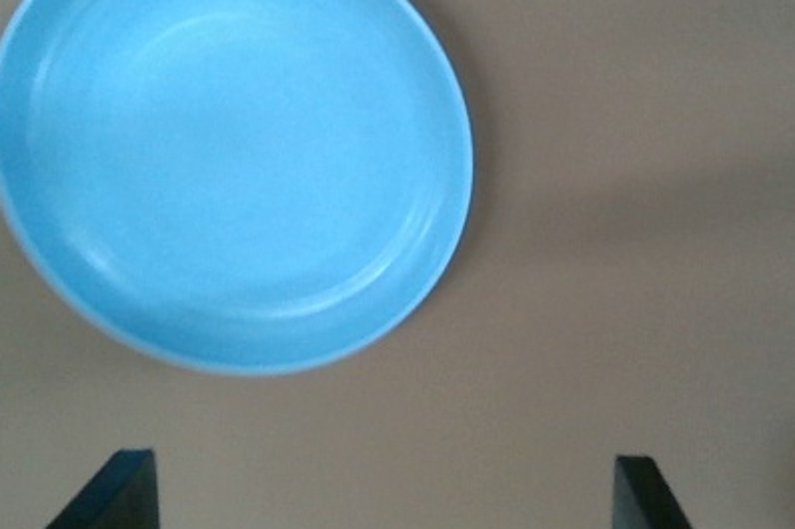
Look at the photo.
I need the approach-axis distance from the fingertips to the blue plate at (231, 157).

17.7 centimeters

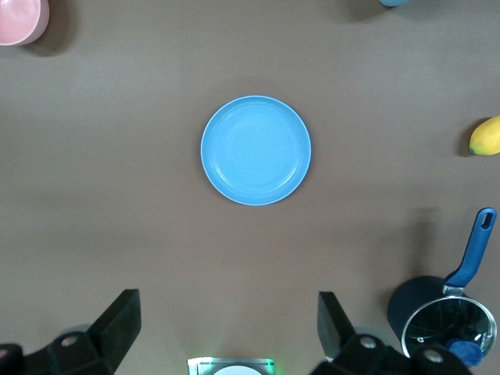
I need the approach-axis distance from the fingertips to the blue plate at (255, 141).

40.3 centimeters

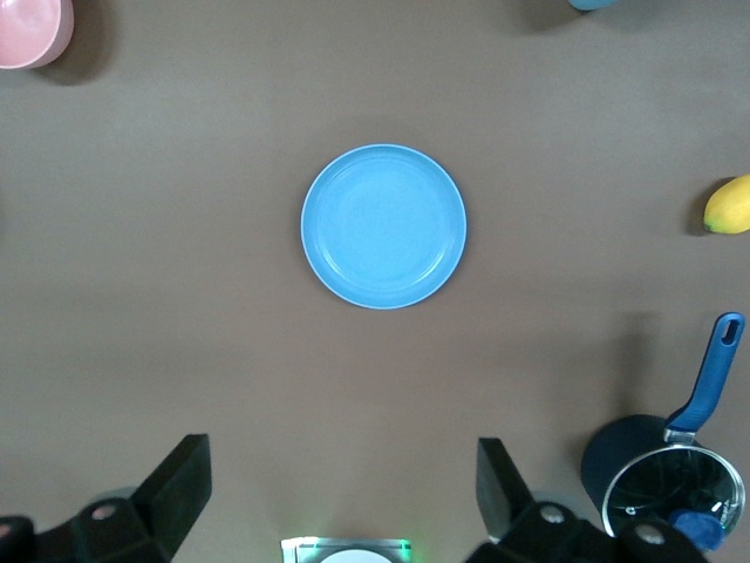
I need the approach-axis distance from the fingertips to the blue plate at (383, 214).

40.4 centimeters

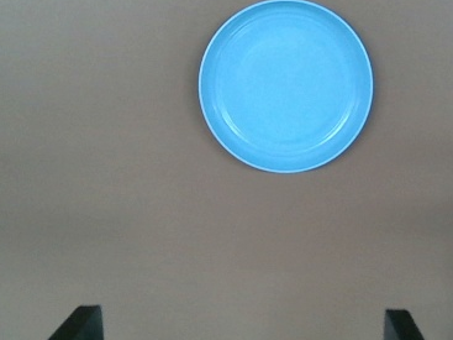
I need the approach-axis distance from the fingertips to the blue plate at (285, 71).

40.3 centimeters

